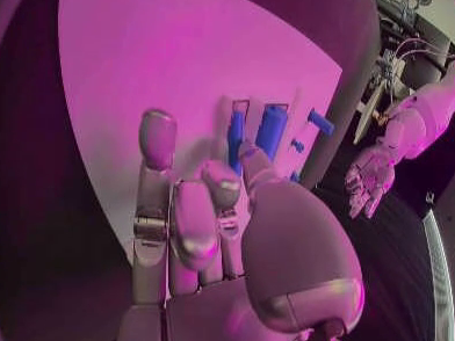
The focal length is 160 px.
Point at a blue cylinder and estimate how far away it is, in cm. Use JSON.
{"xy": [273, 123], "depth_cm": 14.9}
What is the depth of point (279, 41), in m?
0.13
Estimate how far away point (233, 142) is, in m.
0.14
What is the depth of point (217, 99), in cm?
12.7
